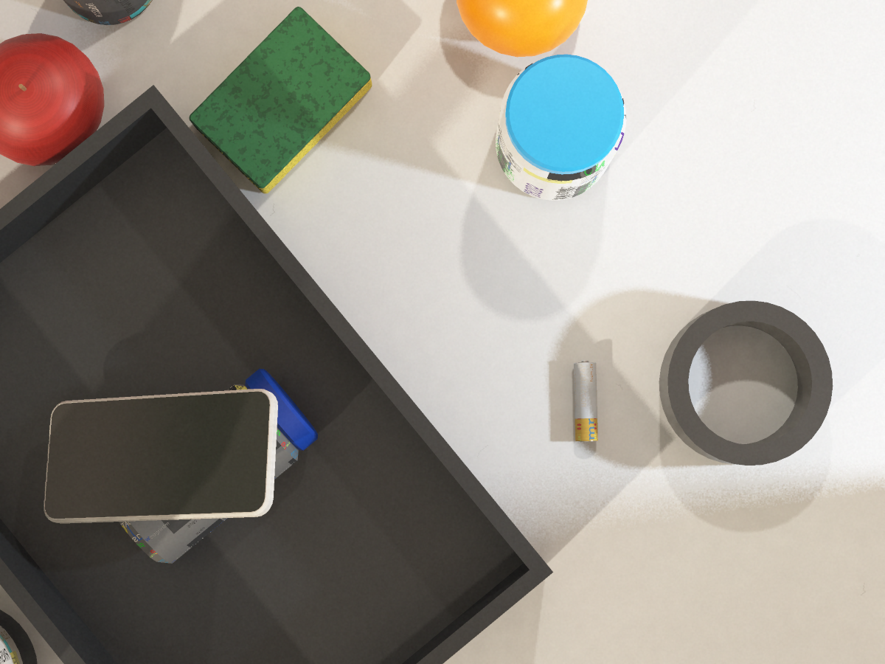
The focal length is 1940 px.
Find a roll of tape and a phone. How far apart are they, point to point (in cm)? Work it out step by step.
Roll of tape: pixel (803, 360), depth: about 120.7 cm
Phone: pixel (162, 457), depth: about 116.4 cm
Difference across the image: about 39.6 cm
Depth difference = 120.7 - 116.4 = 4.3 cm
Straight-line distance = sqrt(difference across the image^2 + depth difference^2) = sqrt(39.6^2 + 4.3^2) = 39.8 cm
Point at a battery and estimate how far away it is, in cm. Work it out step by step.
Location: (585, 401)
Edges: (584, 360), (586, 440)
Apparent size = sqrt((586 - 584)^2 + (440 - 360)^2) = 80 px
Actual size: about 5.1 cm
Depth = focal length * actual size / apparent size = 1940 * 5.1 / 80 = 123.7 cm
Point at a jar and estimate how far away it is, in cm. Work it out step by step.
Location: (560, 127)
Edges: (504, 97), (613, 156)
Apparent size = sqrt((613 - 504)^2 + (156 - 97)^2) = 124 px
Actual size: about 7.2 cm
Depth = focal length * actual size / apparent size = 1940 * 7.2 / 124 = 112.6 cm
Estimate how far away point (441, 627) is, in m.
1.231
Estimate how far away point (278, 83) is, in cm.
121.9
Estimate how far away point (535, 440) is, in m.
1.241
